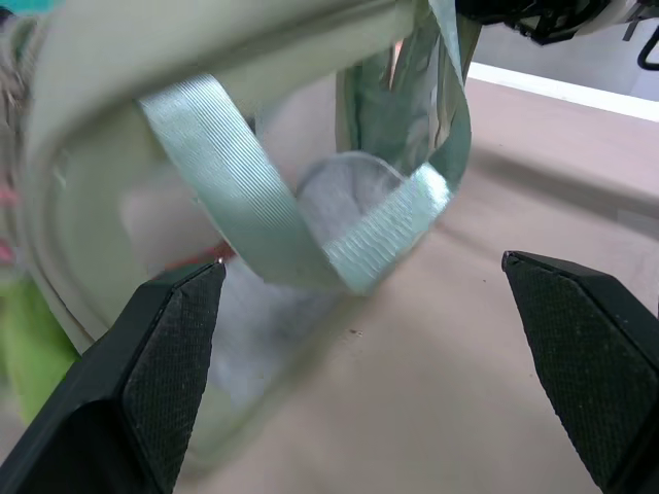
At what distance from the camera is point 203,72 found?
0.112 meters

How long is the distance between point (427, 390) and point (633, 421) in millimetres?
152

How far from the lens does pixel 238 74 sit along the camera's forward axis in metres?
0.119

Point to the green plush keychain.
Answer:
(26, 341)

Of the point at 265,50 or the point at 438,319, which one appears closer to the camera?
the point at 265,50

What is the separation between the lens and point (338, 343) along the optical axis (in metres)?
0.226

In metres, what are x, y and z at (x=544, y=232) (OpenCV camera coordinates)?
(0.166, -0.010, 0.313)

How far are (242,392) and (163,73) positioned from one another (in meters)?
0.152

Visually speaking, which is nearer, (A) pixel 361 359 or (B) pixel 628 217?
(A) pixel 361 359

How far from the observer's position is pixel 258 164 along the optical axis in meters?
0.117

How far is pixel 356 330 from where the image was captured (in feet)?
0.765

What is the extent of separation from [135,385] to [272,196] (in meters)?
0.071

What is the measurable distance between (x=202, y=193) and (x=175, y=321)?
0.049 metres

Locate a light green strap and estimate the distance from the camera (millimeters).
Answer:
(307,238), 127 millimeters

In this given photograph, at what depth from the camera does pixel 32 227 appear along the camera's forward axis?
10.5 cm

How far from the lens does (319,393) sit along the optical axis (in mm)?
202

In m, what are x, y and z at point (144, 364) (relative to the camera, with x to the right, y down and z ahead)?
(-0.029, 0.019, 0.062)

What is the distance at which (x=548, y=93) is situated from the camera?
566mm

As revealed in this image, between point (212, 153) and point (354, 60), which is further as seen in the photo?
point (354, 60)
